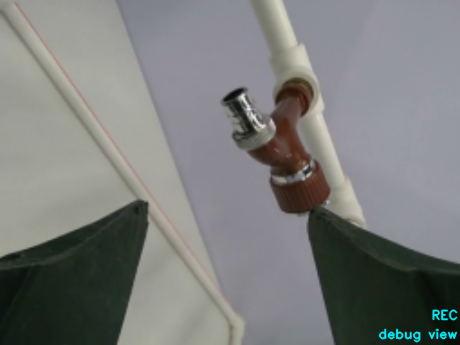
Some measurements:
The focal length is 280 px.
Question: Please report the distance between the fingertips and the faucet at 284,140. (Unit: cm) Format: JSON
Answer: {"estimate_cm": 5.3}

